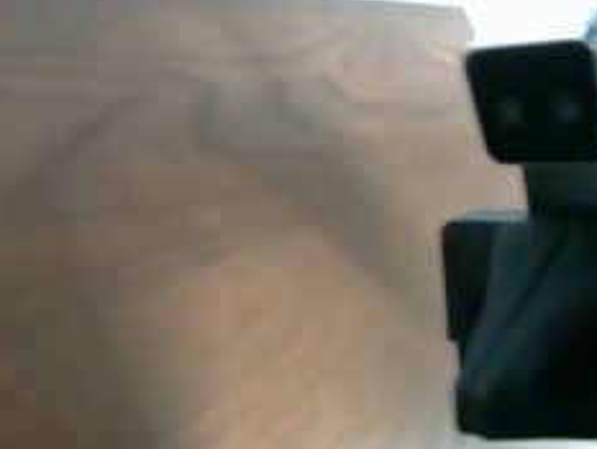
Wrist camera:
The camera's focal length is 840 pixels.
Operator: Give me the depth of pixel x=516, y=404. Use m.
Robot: Around 0.216 m.
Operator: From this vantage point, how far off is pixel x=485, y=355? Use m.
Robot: Around 0.217 m.
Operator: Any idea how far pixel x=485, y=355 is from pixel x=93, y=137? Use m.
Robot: Around 0.255 m.
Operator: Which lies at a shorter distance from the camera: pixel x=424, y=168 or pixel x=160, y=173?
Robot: Pixel x=160, y=173.
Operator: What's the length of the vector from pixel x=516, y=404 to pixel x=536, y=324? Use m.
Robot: Around 0.023 m.
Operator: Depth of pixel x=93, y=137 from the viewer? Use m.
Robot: Around 0.410 m.
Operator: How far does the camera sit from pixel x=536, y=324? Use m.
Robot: Around 0.223 m.
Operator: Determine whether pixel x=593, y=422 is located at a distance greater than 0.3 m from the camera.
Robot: Nope.
